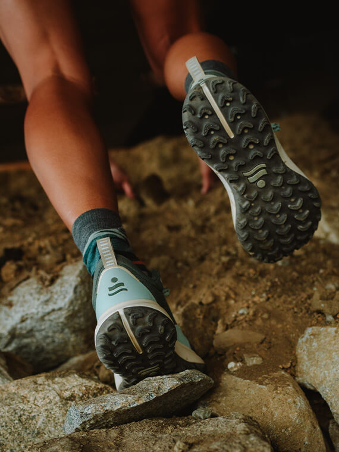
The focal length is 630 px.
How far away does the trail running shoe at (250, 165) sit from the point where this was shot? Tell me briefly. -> 77.9 cm or so.
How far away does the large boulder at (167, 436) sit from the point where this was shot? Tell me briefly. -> 67.3 cm or so.
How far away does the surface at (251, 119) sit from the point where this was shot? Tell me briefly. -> 76.7 cm or so.
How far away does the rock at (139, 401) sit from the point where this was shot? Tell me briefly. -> 70.7 cm or so.
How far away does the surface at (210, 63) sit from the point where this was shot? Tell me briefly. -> 80.9 cm or so.
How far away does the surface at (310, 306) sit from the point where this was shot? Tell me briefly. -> 85.5 cm or so.
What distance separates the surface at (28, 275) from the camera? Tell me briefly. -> That's 100.7 cm.
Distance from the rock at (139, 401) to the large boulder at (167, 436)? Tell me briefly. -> Somewhere around 5.4 cm.
